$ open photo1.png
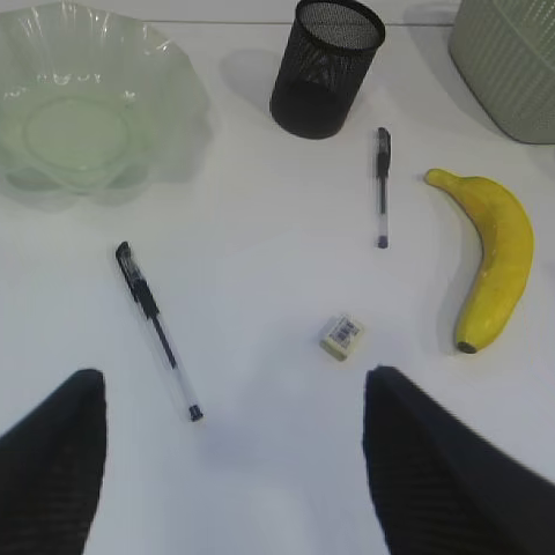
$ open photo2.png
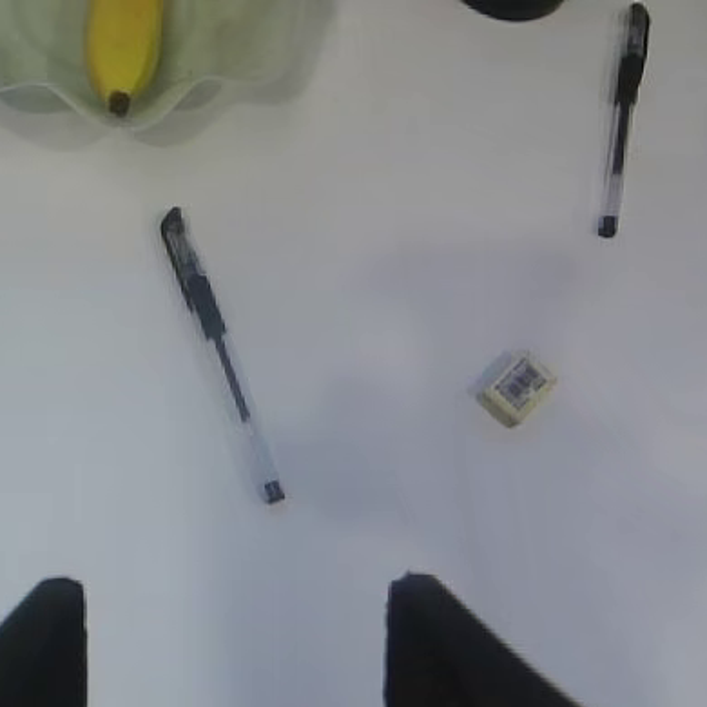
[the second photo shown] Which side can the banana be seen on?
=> left
